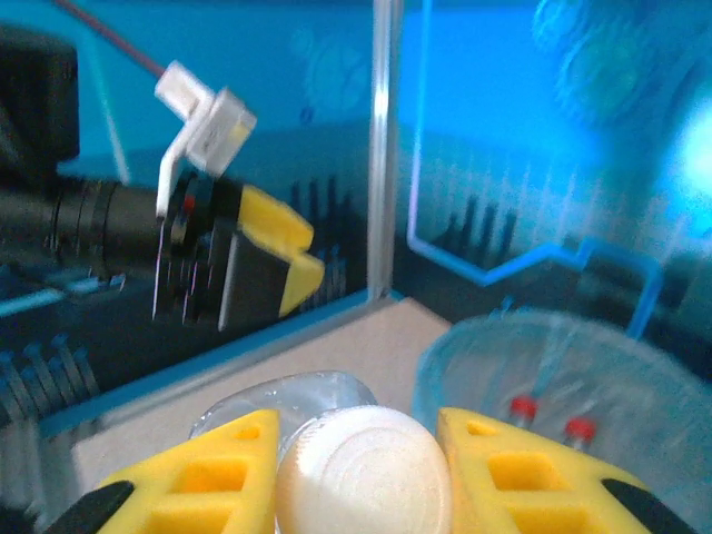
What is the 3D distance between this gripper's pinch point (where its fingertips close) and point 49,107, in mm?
229

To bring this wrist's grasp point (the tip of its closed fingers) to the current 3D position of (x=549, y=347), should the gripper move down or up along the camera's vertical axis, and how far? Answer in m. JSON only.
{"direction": "down", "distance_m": 0.052}

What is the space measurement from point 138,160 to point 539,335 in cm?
60.6

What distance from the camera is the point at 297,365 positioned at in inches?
32.75

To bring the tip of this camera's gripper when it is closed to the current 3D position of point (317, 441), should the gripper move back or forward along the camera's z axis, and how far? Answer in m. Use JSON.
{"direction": "back", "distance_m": 0.017}

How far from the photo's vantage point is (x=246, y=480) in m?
0.064

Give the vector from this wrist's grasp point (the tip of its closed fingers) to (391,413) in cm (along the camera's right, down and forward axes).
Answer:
(0.5, -0.8, -1.3)

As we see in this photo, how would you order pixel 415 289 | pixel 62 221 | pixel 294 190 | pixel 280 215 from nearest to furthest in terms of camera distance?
pixel 62 221, pixel 280 215, pixel 294 190, pixel 415 289

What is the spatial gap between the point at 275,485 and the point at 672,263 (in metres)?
0.655

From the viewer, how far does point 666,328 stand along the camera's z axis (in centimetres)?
59.3

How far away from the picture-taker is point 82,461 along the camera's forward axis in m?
0.644

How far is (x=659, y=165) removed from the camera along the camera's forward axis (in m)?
0.547

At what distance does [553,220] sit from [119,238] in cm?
62.6

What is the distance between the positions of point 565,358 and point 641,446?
10.9cm

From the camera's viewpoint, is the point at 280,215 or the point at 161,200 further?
the point at 280,215

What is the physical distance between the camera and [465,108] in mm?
756

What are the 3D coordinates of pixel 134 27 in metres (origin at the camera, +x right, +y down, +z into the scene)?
(-0.307, -0.336, 0.592)

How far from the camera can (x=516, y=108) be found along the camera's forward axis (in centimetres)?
67.8

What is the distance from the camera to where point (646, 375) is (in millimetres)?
431

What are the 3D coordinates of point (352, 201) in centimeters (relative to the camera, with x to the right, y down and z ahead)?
(-1.2, -15.2, 95.2)

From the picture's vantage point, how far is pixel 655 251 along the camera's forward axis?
578 millimetres

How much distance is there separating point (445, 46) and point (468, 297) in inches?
18.37

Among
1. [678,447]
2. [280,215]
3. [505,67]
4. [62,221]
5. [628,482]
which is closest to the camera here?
[628,482]

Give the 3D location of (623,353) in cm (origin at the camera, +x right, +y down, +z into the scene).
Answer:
(27.5, 8.5, 44.7)

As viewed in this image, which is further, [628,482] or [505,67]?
[505,67]

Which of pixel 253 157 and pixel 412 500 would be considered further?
pixel 253 157

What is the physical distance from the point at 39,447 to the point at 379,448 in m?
0.811
